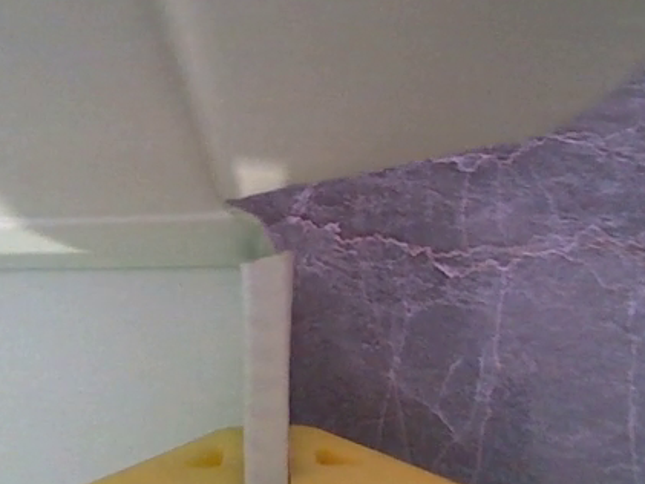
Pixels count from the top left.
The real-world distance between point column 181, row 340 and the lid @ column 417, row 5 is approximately 3.1 inches.
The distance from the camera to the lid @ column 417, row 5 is 4.5 inches.
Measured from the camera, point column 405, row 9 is 4.5 inches away.
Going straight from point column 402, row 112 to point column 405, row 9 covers 0.8 inches.
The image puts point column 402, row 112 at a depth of 4.5 inches.
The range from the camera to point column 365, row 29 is 4.5 inches.
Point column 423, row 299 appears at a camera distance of 4.4 inches.
